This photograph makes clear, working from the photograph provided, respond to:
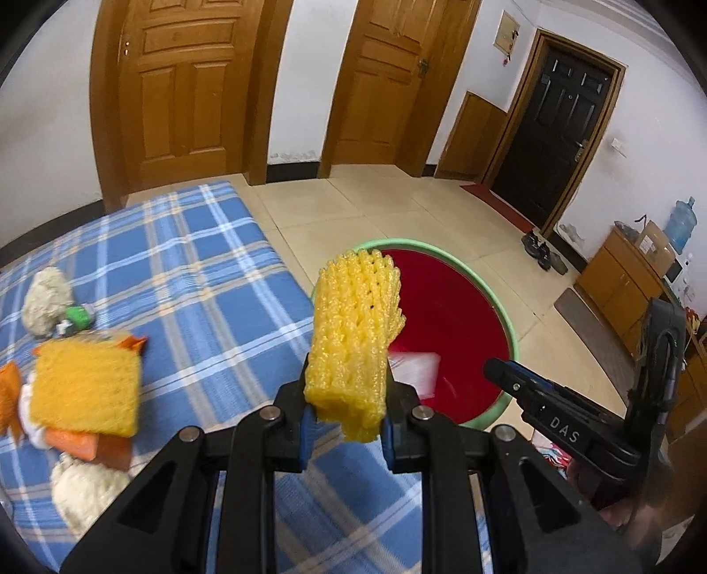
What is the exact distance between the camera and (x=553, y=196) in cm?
195.4

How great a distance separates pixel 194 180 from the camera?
4.510ft

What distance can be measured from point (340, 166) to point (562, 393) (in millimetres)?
2026

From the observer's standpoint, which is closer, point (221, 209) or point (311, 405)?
point (311, 405)

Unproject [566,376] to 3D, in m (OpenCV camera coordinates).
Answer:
(1.037, 0.405, 0.947)

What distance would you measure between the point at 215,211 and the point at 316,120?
1386 millimetres

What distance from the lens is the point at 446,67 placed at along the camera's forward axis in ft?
4.669

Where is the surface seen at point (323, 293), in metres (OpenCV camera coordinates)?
(-0.011, 0.000, 0.115)

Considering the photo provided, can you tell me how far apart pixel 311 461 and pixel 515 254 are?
189.9cm

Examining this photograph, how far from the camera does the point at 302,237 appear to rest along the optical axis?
3.966ft

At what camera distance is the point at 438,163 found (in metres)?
2.139

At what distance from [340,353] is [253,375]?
110 millimetres

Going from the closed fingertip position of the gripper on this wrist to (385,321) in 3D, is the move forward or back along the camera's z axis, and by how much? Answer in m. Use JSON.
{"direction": "back", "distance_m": 0.023}

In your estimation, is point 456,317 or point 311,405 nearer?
point 311,405

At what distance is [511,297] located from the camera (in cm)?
125.6

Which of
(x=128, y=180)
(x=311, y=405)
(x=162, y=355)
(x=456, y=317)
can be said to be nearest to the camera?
(x=311, y=405)

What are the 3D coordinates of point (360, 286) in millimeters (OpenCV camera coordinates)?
(4, -3, 115)

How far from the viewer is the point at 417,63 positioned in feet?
4.850

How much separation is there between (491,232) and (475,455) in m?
2.010

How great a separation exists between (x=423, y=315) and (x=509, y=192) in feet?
8.910

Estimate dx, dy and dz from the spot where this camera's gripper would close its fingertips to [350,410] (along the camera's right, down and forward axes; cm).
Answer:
(0.0, 0.4, -4.8)

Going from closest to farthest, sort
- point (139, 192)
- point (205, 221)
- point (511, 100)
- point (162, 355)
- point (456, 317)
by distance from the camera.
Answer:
point (162, 355)
point (205, 221)
point (456, 317)
point (139, 192)
point (511, 100)

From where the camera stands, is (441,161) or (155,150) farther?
(441,161)

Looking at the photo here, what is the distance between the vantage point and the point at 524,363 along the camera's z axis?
3.137 ft

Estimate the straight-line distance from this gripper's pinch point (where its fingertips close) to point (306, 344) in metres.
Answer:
0.078

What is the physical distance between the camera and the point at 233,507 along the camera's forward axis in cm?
4.0

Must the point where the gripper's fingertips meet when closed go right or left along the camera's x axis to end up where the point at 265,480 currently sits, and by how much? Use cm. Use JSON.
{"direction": "left", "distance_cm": 2.0}
